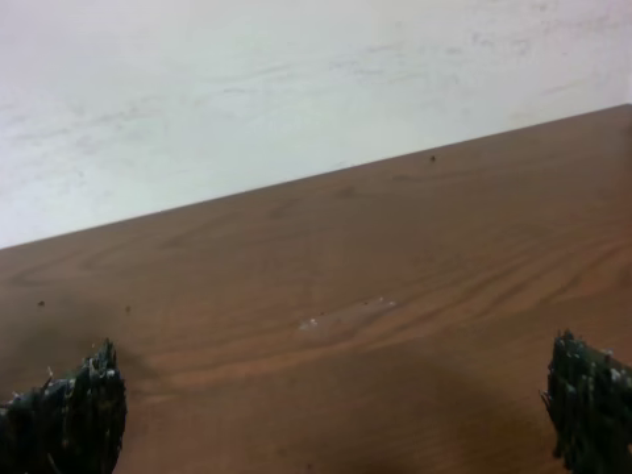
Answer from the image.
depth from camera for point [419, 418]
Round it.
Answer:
Approx. 27 centimetres
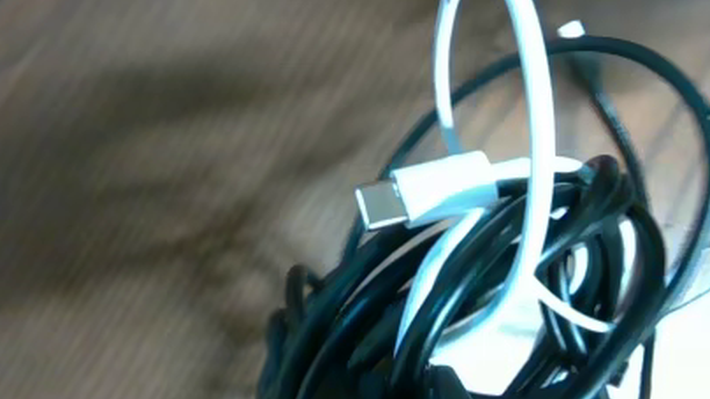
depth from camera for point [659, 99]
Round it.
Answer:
Approx. 24 centimetres
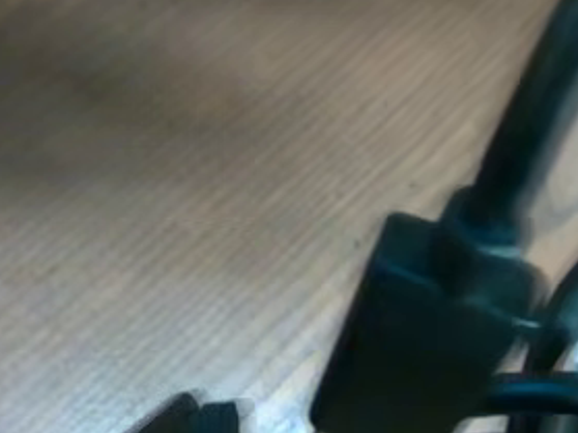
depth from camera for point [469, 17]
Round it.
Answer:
Approx. 33 centimetres
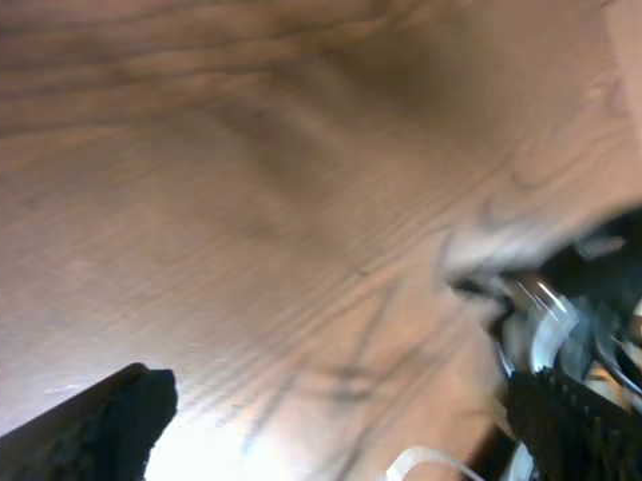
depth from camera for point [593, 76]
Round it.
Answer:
Approx. 61 centimetres
